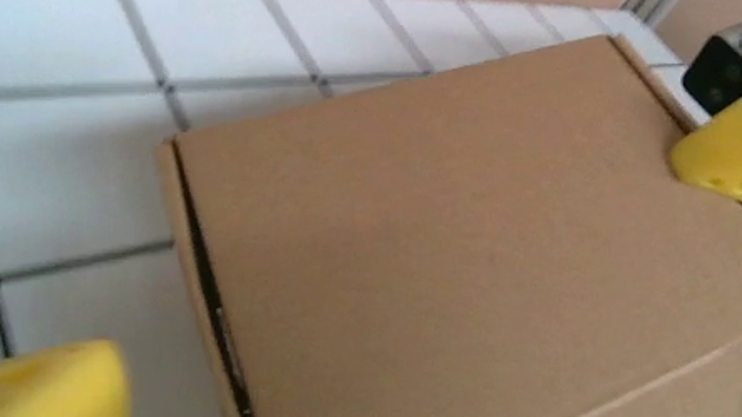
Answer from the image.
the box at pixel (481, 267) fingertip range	13 centimetres
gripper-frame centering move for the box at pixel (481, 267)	right: 2 centimetres, down: 7 centimetres
